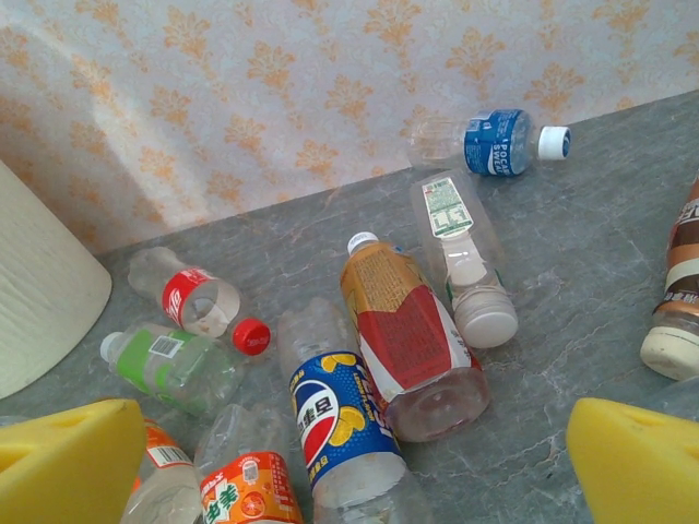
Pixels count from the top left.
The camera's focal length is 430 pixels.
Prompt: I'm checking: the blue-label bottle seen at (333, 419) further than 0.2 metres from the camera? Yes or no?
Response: Yes.

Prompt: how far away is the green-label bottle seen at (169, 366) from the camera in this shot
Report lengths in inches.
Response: 13.5 inches.

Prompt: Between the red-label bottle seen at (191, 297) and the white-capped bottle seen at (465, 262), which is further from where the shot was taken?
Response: The red-label bottle.

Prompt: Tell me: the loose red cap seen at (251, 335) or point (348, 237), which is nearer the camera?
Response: The loose red cap seen at (251, 335).

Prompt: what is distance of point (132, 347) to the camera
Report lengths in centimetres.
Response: 37.7 centimetres.

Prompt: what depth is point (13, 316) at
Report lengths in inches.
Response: 17.4 inches.

